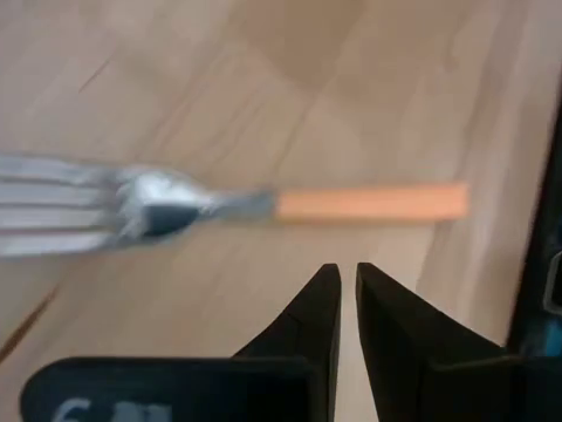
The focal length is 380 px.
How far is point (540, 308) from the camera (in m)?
0.241
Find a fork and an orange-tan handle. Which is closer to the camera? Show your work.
Fork: at (20, 205), depth ≈ 10.3 cm
Orange-tan handle: at (424, 203), depth ≈ 18.6 cm
Compare the depths: 10.3 < 18.6
Answer: fork
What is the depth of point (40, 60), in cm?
10.8
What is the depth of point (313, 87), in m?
0.167
